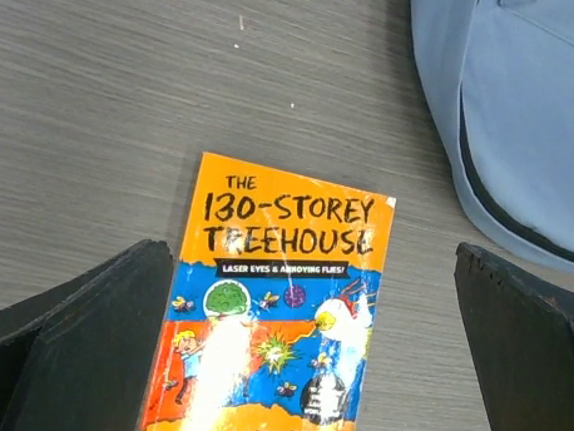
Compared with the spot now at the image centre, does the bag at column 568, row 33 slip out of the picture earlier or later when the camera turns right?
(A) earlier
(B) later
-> B
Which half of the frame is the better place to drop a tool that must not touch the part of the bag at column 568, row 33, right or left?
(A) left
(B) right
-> A
